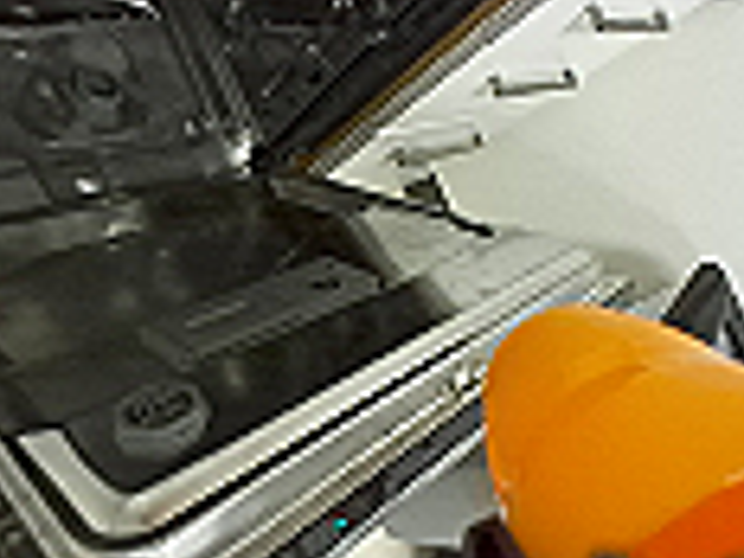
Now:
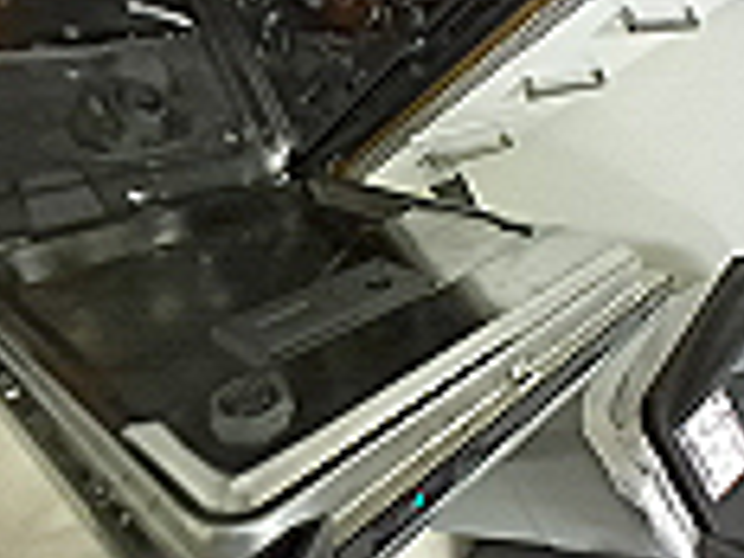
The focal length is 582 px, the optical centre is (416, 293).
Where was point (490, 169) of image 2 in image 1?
[462, 170]
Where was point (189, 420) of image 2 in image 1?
[94, 429]
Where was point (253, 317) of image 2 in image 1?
[183, 317]
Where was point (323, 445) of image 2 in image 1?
[240, 458]
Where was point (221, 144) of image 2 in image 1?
[181, 135]
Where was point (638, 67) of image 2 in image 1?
[612, 68]
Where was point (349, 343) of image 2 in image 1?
[288, 344]
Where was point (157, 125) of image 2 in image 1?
[111, 112]
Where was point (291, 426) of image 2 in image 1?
[203, 438]
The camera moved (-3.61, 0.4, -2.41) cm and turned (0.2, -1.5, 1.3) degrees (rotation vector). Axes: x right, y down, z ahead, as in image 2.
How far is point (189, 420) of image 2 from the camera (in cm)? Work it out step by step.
In image 1: (94, 429)
Lens distortion: small
With the camera's turn undone = (94, 429) rotated by (-0.2, 1.5, -1.3) degrees = (116, 436)
Disparity in x = 116 − 189 = -73 px
Pixels from centre = 116 − 416 = -300 px
Depth = (focal length × move right − pixels from centre × move ahead) ÷ disparity = (582 × (-3.61) − (-300) × (-2.41)) ÷ (-73) = (-2101.02 − 723) ÷ (-73) = -2824.02 ÷ (-73) = 38.7 cm
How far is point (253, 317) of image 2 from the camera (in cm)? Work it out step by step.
In image 1: (183, 317)
Lens distortion: small
With the camera's turn undone = (183, 317) rotated by (-0.2, 1.5, -1.3) degrees = (201, 324)
Disparity in x = 201 − 253 = -52 px
Pixels from centre = 201 − 416 = -215 px
Depth = (focal length × move right − pixels from centre × move ahead) ÷ disparity = (582 × (-3.61) − (-215) × (-2.41)) ÷ (-52) = (-2101.02 − 518.15) ÷ (-52) = -2619.17 ÷ (-52) = 50.4 cm
